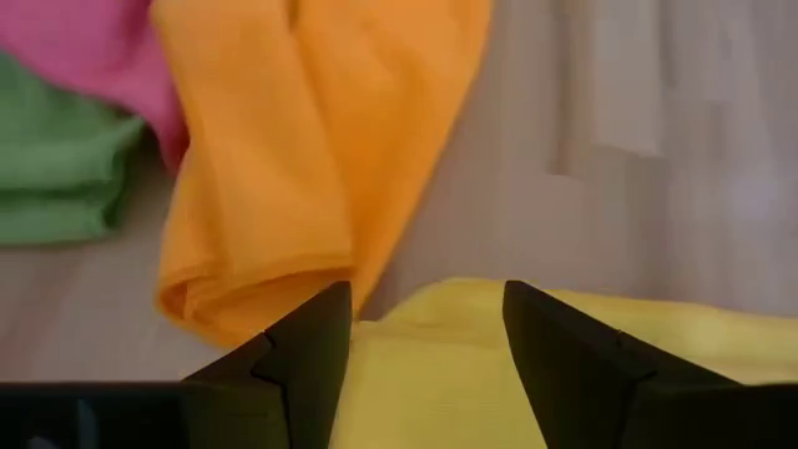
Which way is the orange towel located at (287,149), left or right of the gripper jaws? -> left
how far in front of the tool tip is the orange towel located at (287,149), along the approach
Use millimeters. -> 60
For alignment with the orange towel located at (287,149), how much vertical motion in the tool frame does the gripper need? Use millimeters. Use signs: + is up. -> +29
